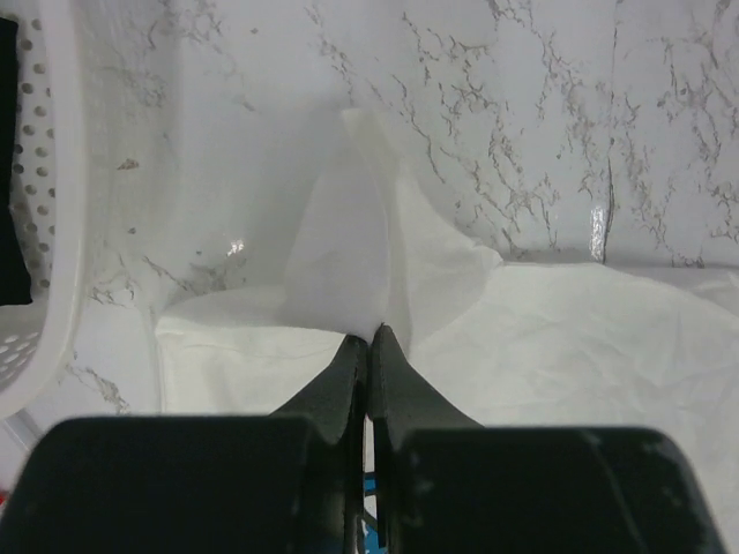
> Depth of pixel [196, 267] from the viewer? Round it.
11 in
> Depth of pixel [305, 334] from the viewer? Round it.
11 in
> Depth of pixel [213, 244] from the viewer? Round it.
11 in
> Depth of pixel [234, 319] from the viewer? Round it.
11 in
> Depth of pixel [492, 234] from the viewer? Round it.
12 in
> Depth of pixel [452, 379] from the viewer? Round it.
12 in
